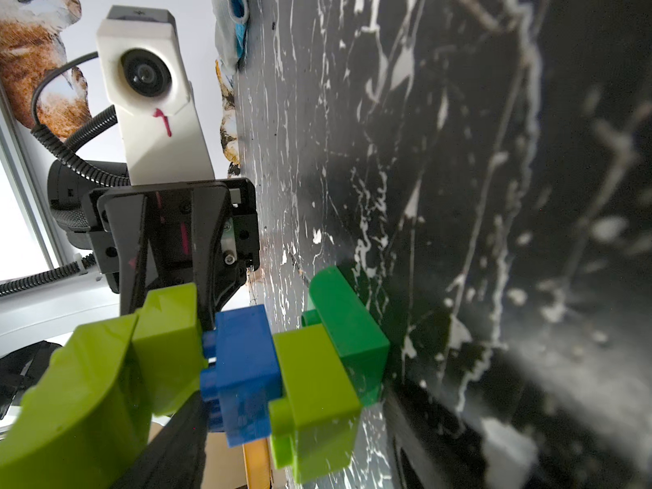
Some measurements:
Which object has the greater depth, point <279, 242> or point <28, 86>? point <28, 86>
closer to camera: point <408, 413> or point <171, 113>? point <408, 413>
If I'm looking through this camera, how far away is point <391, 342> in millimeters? 87 millimetres
